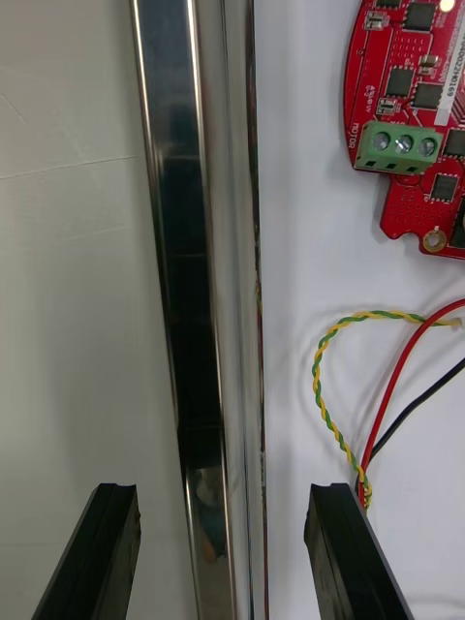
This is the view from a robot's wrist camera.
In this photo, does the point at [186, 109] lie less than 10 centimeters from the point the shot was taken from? Yes.
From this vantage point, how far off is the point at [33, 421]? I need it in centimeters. 13 centimeters.
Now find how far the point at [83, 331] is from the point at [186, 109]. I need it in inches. 3 inches.
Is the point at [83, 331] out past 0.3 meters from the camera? No.
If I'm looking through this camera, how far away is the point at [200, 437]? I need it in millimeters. 92 millimeters.
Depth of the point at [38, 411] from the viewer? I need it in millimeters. 127 millimeters.
